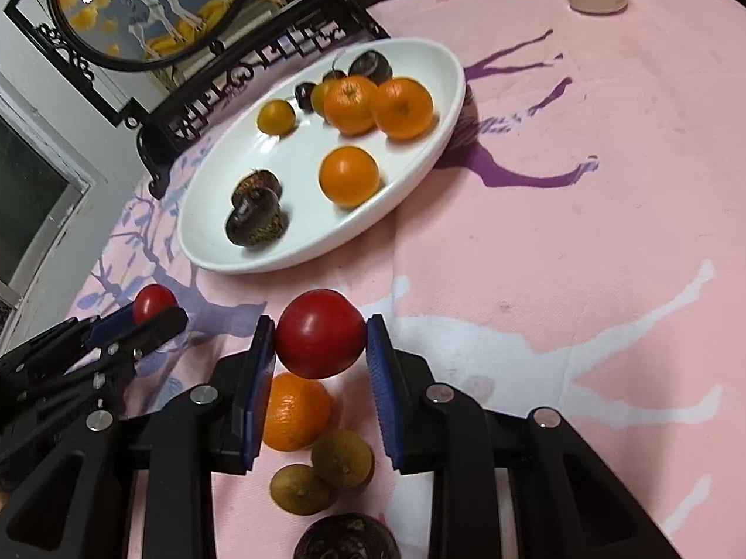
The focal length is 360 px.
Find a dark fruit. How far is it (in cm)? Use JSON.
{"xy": [372, 62], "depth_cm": 29.1}
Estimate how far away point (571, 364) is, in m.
0.107
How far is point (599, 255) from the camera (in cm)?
12.3
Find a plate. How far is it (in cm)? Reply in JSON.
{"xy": [242, 155], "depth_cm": 35.3}
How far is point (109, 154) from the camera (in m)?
1.209
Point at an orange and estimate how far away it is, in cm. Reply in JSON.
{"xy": [349, 176], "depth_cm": 19.9}
